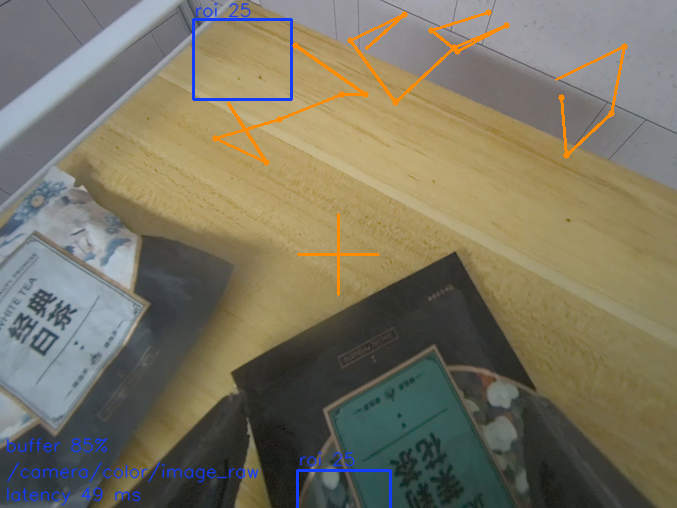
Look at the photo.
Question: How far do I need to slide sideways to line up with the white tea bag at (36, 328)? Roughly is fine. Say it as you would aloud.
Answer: left ten centimetres

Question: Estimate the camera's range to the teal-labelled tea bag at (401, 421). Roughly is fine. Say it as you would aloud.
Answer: ten centimetres

